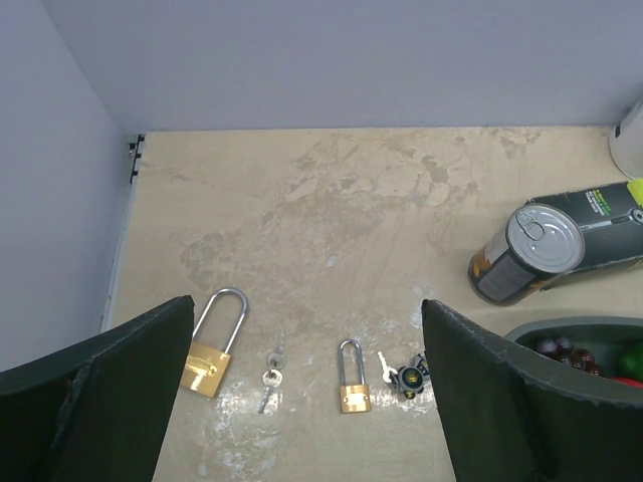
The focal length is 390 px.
Between the loose key at [269, 380] and the surface at [133, 94], the one more in the foreground is the loose key at [269, 380].
From where the picture was taken, the surface at [172, 73] is about 46.6 centimeters away.
Comparing the surface at [451, 362] with the small brass padlock at [352, 382], the nearer to the camera is the surface at [451, 362].
Measured point to point, the large brass padlock at [213, 346] and the surface at [108, 171] are 26.9 centimeters apart.
The loose key at [269, 380] and the small brass padlock at [352, 382] are 8.6 centimeters apart.
